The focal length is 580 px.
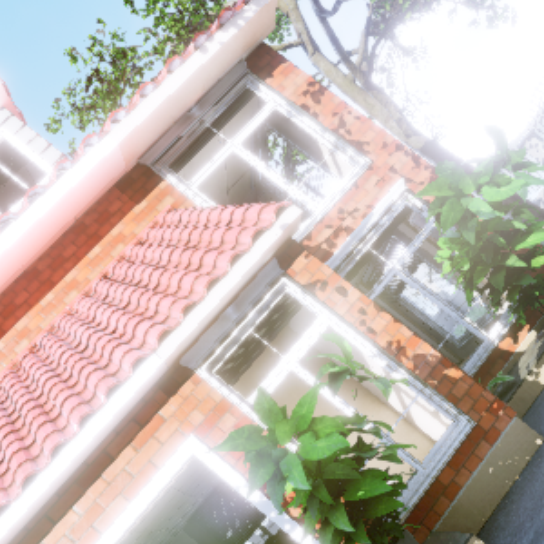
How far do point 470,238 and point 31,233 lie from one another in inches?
212

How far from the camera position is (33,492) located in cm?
465

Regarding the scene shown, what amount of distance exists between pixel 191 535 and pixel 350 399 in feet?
34.5

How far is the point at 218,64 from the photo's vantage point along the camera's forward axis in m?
9.11

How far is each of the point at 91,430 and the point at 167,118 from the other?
524 cm

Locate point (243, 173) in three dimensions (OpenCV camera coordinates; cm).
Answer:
(-55, -186, 1218)

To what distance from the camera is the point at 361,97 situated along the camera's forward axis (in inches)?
693

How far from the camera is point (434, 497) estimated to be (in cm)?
499

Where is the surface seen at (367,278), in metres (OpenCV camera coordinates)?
(2.01, 0.20, 12.41)

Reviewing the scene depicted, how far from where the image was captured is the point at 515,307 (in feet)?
24.3

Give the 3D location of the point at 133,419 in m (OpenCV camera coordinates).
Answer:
(-1.28, 1.37, 5.20)

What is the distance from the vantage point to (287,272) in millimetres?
5872

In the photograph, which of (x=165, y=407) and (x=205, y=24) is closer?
(x=165, y=407)

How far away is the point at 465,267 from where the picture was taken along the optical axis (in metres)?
7.50

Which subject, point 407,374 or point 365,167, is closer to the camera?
point 407,374

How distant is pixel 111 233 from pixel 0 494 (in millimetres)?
4334

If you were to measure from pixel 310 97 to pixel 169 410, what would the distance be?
5.84 meters

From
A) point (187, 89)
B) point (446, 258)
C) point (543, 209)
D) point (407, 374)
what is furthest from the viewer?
point (543, 209)

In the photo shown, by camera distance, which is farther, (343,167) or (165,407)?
(343,167)

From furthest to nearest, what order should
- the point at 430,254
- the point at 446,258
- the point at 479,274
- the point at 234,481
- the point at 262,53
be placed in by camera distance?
the point at 430,254 → the point at 262,53 → the point at 446,258 → the point at 479,274 → the point at 234,481

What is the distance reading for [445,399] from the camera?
536 centimetres

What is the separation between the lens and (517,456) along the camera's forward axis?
5.17 metres

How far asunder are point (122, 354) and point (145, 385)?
0.39 m
